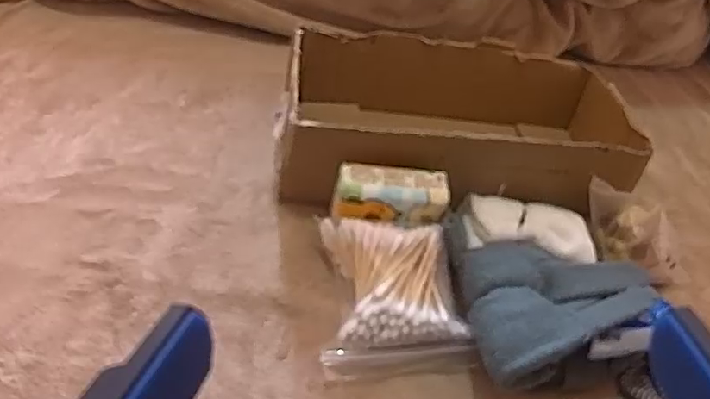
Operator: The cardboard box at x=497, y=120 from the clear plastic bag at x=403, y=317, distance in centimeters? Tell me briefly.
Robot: roughly 24 centimeters
